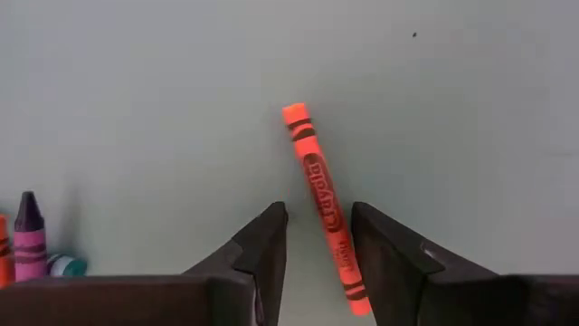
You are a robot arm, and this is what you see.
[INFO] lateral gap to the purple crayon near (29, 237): Left by 10.1 centimetres
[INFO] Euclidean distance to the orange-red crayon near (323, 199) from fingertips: 0.9 centimetres
